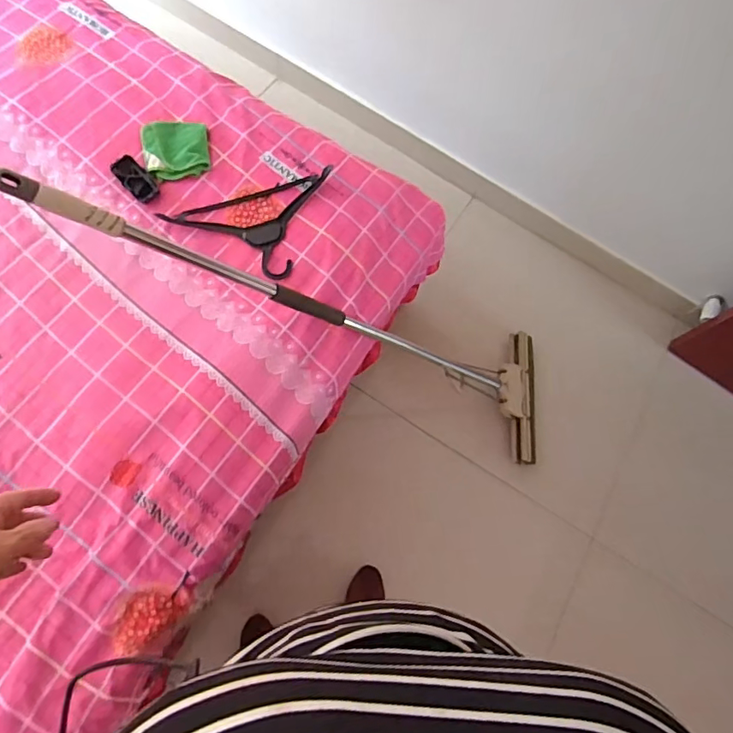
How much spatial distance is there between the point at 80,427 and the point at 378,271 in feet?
2.088

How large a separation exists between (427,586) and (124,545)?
3.354 feet

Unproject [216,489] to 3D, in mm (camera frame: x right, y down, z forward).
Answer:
(-262, 214, 949)

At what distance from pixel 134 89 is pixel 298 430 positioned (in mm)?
870

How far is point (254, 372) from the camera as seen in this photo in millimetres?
1002

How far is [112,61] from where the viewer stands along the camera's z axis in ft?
3.987

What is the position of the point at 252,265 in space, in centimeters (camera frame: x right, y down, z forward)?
(-22.7, -20.3, 104.9)

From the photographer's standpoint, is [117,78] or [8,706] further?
[117,78]

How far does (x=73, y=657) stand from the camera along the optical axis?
0.863m

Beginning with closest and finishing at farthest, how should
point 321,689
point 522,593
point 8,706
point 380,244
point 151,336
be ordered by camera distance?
point 321,689 → point 8,706 → point 151,336 → point 380,244 → point 522,593

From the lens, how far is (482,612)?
1592mm

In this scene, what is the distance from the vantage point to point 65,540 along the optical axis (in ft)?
2.950

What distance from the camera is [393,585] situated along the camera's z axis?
167.8 centimetres

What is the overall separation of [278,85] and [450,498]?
160.9 centimetres

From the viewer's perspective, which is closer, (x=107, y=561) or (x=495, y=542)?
(x=107, y=561)

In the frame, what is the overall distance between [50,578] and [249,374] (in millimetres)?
445

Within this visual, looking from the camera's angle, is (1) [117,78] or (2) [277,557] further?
(2) [277,557]

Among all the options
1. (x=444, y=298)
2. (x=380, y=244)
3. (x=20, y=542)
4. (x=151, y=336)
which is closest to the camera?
(x=20, y=542)

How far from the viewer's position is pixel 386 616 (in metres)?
0.380

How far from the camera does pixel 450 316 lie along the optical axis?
6.826ft

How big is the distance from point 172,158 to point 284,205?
0.259 metres

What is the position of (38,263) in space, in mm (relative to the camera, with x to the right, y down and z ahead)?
(-637, -203, 1042)

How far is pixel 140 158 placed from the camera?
1.115m
